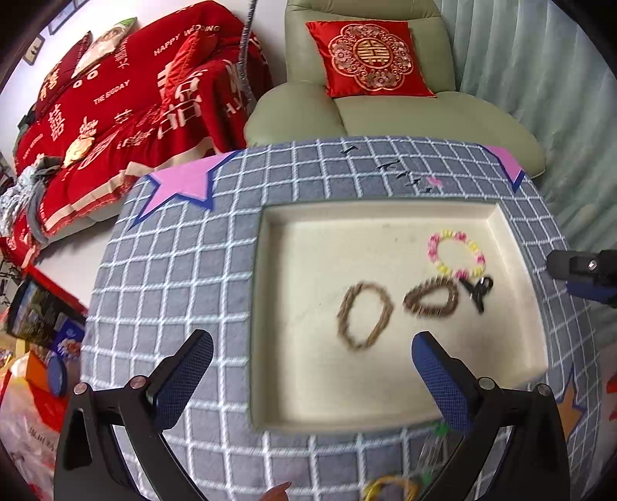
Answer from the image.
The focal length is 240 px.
Let me know the depth of pixel (355, 389).
Options: 17.5cm | 25.9cm
17.5cm
Let me know the depth of pixel (311, 330).
Options: 3.0cm | 10.6cm | 5.6cm | 20.1cm
20.1cm
Let me know the depth of pixel (154, 186).
Options: 33.0cm | 72.9cm | 49.1cm | 22.2cm
33.0cm
Let me know the depth of pixel (373, 375).
Options: 5.8cm | 3.3cm | 17.9cm | 10.1cm
17.9cm
Let me know the depth of pixel (233, 213).
Options: 61.0cm | 27.7cm | 12.6cm | 5.7cm
27.7cm
